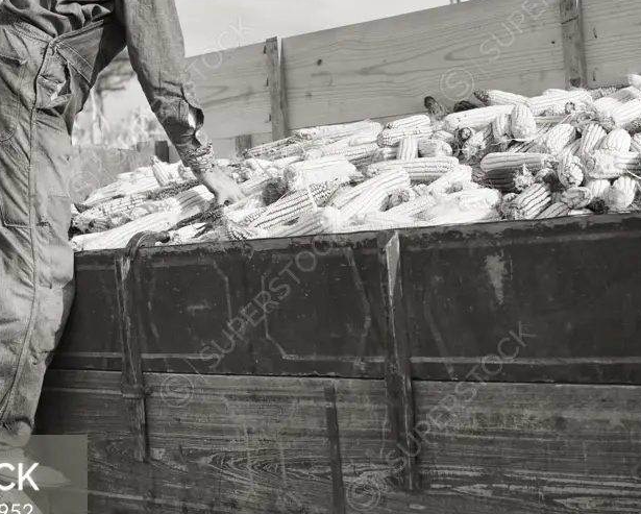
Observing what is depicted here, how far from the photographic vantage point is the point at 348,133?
4219 millimetres

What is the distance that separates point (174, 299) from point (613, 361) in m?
1.19

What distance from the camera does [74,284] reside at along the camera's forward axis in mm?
2886

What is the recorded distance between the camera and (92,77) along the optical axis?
319cm

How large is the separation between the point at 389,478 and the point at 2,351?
130cm

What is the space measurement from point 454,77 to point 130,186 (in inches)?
64.7

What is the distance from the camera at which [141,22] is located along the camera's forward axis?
116 inches

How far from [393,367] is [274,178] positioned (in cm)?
138

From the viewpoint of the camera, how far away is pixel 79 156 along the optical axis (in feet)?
15.1

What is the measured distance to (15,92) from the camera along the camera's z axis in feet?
9.78

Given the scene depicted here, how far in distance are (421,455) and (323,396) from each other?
0.92ft

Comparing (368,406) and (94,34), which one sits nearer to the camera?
(368,406)

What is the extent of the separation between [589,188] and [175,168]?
1.97m

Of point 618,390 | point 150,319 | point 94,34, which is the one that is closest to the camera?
point 618,390

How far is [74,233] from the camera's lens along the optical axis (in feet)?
12.2

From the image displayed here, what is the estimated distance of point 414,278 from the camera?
2.11 metres

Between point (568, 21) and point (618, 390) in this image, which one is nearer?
point (618, 390)

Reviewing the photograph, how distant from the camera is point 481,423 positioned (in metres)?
2.05

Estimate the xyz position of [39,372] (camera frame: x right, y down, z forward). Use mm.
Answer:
(-856, 353, 2864)

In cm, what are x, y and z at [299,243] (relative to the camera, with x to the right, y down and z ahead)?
(-5, -3, 229)

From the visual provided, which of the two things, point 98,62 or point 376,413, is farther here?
point 98,62

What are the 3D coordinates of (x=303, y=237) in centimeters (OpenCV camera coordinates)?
(-4, -5, 229)

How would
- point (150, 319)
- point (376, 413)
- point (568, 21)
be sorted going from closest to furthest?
point (376, 413), point (150, 319), point (568, 21)
